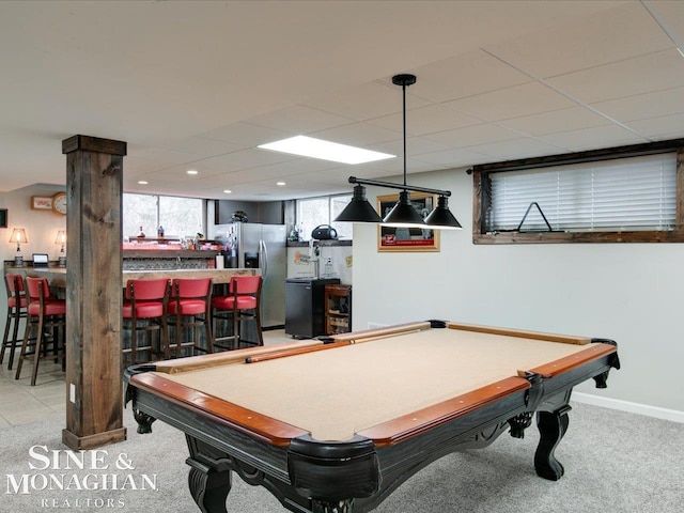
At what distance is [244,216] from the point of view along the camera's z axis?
8312 millimetres

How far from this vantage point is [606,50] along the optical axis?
2227 millimetres

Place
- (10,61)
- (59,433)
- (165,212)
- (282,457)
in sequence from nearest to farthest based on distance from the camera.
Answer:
(282,457) < (10,61) < (59,433) < (165,212)

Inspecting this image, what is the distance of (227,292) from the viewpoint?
6.34 m

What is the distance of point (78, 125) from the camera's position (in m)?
3.05

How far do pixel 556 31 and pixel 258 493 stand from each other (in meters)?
2.73

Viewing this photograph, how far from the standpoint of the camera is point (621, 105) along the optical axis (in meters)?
3.04

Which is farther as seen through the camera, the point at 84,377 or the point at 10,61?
the point at 84,377

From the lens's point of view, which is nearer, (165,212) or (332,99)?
(332,99)

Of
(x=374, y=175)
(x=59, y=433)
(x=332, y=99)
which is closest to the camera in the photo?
(x=332, y=99)

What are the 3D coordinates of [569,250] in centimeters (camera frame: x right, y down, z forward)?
(209, -5, 464)

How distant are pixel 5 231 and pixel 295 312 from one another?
4053 mm

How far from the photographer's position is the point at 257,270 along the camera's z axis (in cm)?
654

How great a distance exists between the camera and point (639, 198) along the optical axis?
4.34 m

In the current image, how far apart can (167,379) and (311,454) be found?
1031mm

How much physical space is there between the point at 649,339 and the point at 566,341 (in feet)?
4.79

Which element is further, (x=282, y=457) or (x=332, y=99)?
(x=332, y=99)

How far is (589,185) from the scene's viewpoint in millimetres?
4617

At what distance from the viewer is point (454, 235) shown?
548 centimetres

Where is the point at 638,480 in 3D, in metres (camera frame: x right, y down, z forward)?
(1.78, 1.34, 3.02)

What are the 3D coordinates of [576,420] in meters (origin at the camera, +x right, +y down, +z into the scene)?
(1.91, 1.34, 4.10)

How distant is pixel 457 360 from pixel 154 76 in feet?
6.73

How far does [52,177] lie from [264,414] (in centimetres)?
462
